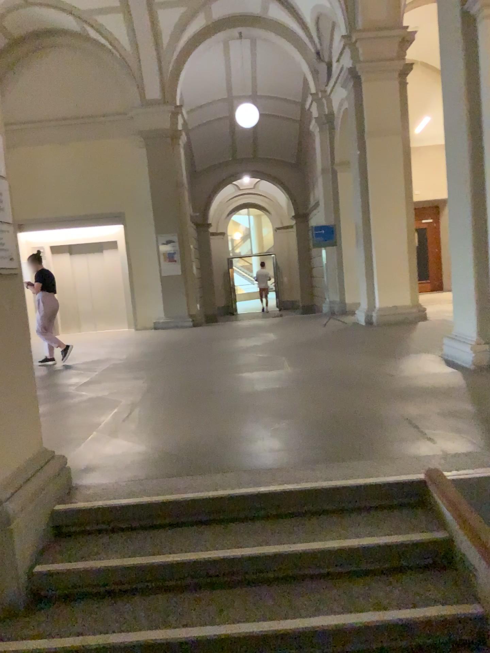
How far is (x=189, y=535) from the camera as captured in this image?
2490 mm

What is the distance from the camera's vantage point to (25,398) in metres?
2.64

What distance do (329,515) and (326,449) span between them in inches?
24.5

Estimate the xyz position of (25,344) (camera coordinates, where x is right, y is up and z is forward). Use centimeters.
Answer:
(-110, -10, 271)

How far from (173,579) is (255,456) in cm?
92

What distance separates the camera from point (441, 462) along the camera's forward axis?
9.19 ft

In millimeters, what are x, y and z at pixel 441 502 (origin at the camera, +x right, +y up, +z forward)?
(830, -756, 2303)

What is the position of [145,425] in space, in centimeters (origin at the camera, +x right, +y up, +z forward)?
(-73, -74, 394)

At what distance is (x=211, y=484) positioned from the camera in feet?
9.09

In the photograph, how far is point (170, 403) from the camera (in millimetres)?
4566

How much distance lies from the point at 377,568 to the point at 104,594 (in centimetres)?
118

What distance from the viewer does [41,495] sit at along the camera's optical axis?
2521 mm

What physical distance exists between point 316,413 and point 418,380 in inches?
47.9

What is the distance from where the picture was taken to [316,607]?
213 cm

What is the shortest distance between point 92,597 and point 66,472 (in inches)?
28.7

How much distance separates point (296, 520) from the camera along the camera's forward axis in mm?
2559

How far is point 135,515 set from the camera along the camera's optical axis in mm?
2600
